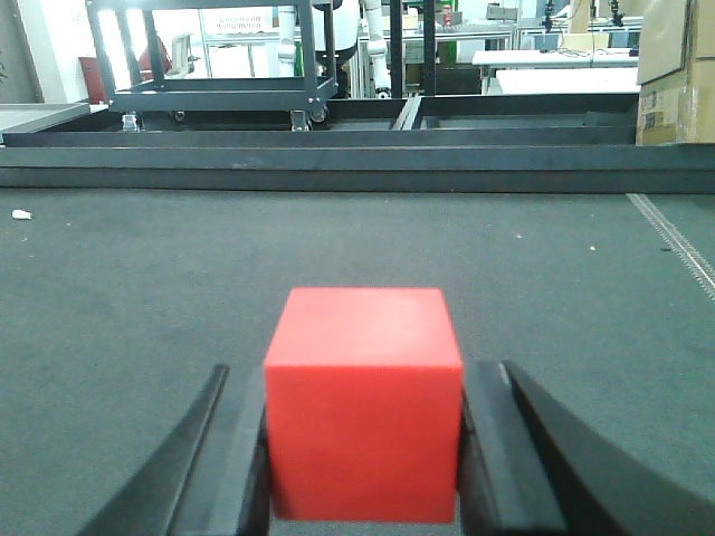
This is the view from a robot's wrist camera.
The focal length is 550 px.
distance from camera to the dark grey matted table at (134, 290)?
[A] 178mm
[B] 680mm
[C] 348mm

B

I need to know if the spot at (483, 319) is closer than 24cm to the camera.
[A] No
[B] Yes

A

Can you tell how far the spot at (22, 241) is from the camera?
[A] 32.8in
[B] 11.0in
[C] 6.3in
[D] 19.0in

A

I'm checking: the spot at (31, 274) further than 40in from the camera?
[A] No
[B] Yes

A

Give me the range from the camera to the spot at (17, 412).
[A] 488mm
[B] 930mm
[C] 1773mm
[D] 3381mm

A

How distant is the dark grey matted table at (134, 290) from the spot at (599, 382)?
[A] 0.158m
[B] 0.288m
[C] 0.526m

C

